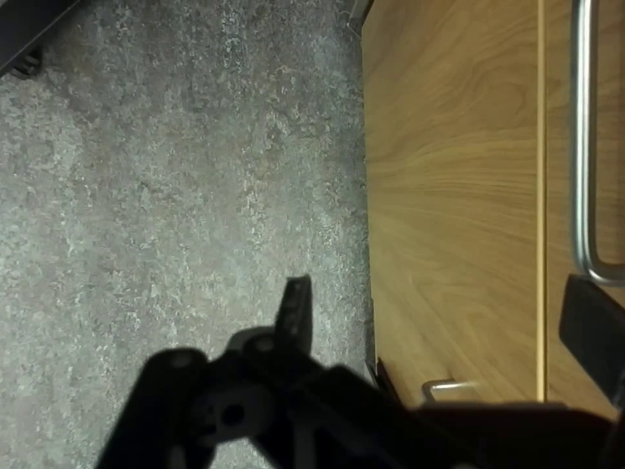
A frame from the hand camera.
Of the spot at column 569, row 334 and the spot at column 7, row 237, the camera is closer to the spot at column 569, row 334.
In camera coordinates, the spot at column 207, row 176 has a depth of 89.3 cm.
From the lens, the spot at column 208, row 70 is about 87.3 cm away.
